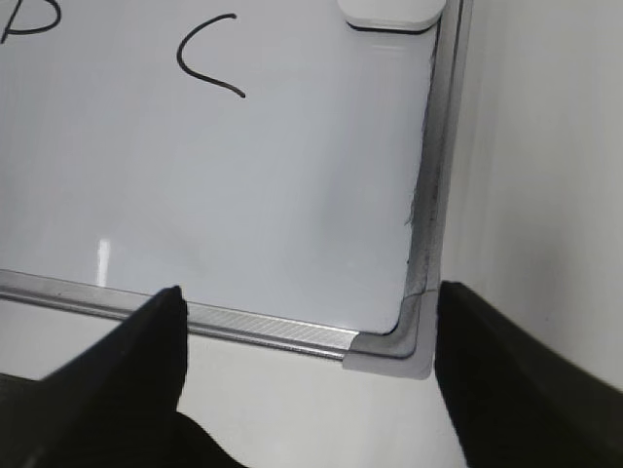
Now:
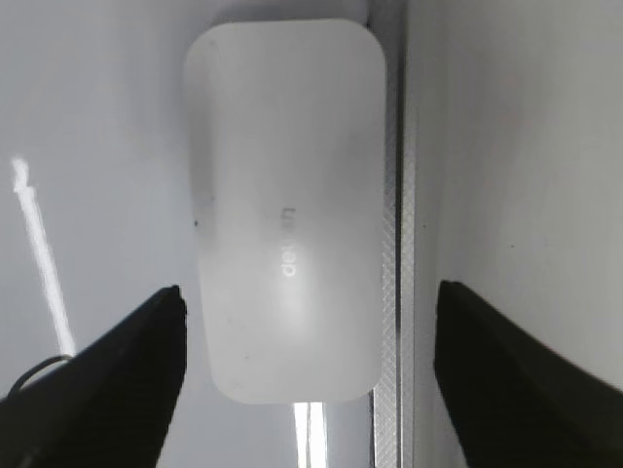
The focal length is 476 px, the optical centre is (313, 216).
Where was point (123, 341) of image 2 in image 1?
on the gripper
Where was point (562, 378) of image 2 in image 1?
on the gripper
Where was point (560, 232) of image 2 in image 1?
out of view
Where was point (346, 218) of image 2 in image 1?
out of view
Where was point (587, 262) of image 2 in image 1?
[598, 0]
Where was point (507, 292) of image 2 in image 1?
[539, 16]
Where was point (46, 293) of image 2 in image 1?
out of view
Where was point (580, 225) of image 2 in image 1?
out of view
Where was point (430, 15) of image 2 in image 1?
out of view
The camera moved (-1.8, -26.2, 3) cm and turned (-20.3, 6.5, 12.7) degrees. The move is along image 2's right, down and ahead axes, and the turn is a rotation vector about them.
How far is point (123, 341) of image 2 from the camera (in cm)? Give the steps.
In image 1: it moves with the camera, so can't triangulate
Depth: about 9.1 cm
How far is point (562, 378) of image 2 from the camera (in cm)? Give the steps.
In image 1: it moves with the camera, so can't triangulate
Depth: about 7.7 cm
